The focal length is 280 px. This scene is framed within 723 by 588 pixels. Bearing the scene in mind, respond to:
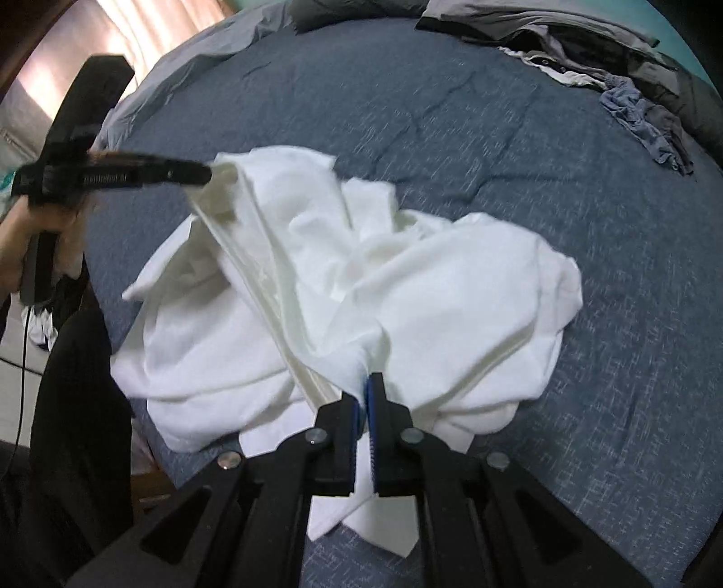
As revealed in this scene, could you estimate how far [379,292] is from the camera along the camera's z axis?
142 millimetres

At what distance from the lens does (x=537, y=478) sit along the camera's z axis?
139 millimetres

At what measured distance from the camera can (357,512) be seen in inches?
6.16

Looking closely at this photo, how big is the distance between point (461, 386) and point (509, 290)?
0.192 feet

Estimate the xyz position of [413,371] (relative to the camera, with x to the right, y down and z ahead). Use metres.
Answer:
(0.025, 0.029, 0.129)

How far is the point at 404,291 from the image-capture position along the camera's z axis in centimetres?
14.0

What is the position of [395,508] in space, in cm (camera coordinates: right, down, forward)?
(2.3, 13.4, 15.3)

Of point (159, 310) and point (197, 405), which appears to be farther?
point (159, 310)

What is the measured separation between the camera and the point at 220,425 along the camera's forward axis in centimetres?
17.5

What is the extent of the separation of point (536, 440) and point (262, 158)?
31.2cm

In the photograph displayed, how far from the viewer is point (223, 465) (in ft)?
0.199

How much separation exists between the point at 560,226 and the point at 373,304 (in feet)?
0.664

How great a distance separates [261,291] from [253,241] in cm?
4.3

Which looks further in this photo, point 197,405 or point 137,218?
point 137,218

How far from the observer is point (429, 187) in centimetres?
24.2

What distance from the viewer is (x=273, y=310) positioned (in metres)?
0.165

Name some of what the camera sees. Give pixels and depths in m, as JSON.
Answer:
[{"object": "white garment", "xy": [429, 281], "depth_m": 0.137}]

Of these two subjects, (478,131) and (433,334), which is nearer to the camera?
(433,334)
